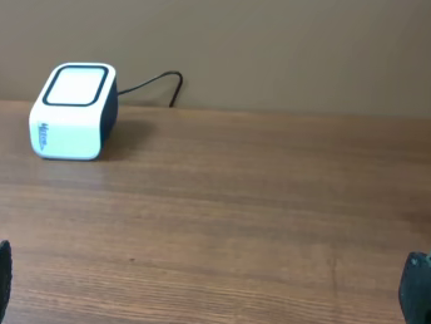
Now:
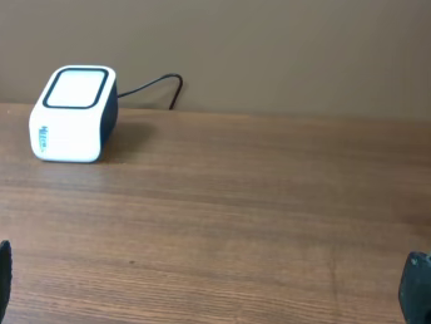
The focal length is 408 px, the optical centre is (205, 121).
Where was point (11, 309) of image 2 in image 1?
[12, 307]
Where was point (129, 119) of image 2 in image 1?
[129, 117]
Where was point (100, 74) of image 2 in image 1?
[100, 72]
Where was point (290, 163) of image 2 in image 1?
[290, 161]
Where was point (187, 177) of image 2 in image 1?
[187, 175]
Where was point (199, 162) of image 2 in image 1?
[200, 160]
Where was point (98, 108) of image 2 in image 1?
[98, 106]
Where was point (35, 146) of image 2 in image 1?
[35, 143]
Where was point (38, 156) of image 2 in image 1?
[38, 153]
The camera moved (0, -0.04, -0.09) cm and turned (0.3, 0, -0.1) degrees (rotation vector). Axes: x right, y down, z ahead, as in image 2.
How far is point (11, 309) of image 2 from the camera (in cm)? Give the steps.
In image 1: (12, 307)
Lens distortion: small
Without the rotation = (12, 307) rotated by (-0.3, 0, 0.1) degrees = (11, 309)
Disparity in x = 11 − 11 = 0 px, too small to triangulate
Estimated depth ≈ 31.0 cm
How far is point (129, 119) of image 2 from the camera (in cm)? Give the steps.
In image 1: (129, 117)
Lens distortion: small
Without the rotation = (129, 117) rotated by (-0.3, 0, 0.1) degrees = (129, 119)
Disparity in x = 129 − 129 = 0 px, too small to triangulate
Estimated depth ≈ 62.0 cm
